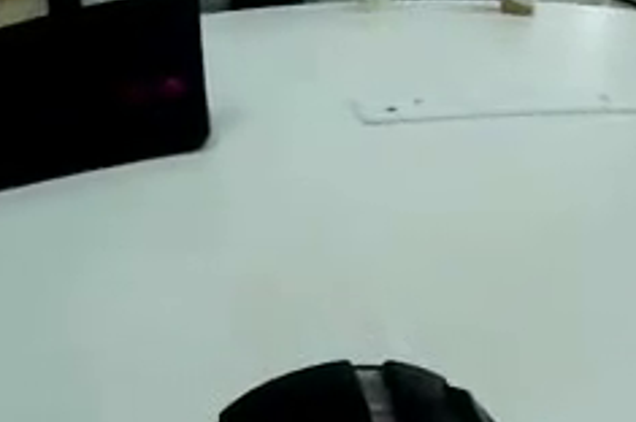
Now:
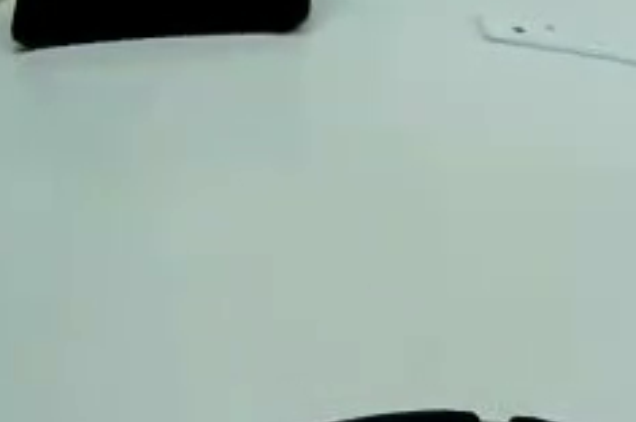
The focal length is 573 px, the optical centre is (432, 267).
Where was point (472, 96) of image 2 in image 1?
[360, 175]
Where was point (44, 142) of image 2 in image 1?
[7, 275]
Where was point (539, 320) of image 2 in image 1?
[438, 341]
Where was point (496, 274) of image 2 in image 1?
[397, 314]
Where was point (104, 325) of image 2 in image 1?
[91, 410]
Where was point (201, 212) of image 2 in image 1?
[152, 310]
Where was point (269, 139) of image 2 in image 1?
[196, 243]
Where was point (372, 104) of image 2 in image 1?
[276, 199]
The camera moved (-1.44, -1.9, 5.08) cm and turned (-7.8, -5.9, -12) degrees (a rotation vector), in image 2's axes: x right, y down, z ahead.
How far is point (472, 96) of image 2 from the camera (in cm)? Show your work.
Match in image 1: (360, 175)
Lens distortion: too large to triangulate
Estimated depth ≈ 33.3 cm
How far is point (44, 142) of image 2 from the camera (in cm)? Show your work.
Match in image 1: (7, 275)
Lens distortion: too large to triangulate
Estimated depth ≈ 25.3 cm
